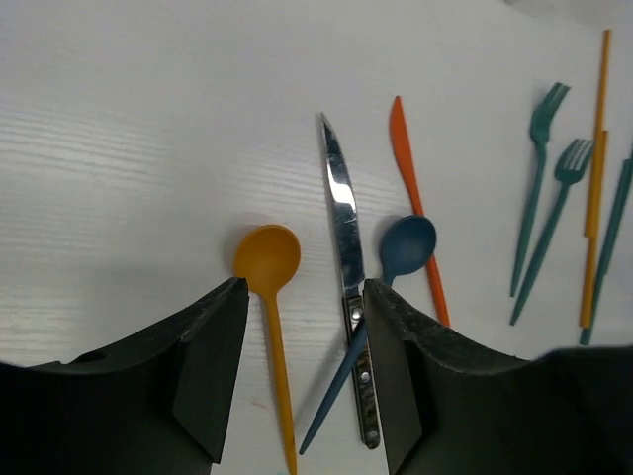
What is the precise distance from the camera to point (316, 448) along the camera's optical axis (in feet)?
0.869

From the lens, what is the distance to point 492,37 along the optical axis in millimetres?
292

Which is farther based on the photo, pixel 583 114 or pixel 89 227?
pixel 583 114

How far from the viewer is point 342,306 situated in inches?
10.25

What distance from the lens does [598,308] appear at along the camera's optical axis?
0.382 m

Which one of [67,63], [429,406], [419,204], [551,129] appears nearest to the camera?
[429,406]

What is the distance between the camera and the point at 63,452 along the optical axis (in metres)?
0.049

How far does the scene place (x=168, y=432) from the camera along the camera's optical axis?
7.3 centimetres

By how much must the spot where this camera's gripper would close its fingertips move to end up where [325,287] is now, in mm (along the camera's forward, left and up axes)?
(105, -10, -13)

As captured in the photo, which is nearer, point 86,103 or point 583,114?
point 86,103

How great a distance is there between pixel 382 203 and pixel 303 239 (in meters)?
0.063

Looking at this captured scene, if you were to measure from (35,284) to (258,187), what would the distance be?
12.4 centimetres

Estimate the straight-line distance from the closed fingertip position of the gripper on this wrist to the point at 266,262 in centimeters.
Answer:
8.2

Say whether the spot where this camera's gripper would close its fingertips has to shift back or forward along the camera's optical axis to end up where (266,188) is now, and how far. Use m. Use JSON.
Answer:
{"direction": "forward", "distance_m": 0.082}

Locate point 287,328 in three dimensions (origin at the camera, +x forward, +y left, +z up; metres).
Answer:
(0.247, 0.020, -0.054)

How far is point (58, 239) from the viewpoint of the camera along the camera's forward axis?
19.1 cm

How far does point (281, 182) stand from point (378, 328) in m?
0.142

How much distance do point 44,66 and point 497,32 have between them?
0.299m

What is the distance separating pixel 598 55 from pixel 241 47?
1.071 ft

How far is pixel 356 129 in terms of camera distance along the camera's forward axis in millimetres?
252

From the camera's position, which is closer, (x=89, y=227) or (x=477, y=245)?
(x=89, y=227)

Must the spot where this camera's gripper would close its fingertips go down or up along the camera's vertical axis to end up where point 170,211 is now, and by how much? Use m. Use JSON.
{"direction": "up", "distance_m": 0.034}

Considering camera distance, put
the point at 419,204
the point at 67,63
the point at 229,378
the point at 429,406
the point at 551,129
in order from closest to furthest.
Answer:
the point at 429,406 < the point at 229,378 < the point at 67,63 < the point at 419,204 < the point at 551,129

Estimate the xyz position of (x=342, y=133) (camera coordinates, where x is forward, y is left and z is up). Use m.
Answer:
(0.249, -0.015, 0.071)

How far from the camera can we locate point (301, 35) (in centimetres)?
23.1

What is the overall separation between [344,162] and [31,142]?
16.7 centimetres

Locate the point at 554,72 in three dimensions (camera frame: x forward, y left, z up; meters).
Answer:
(0.323, -0.198, 0.144)
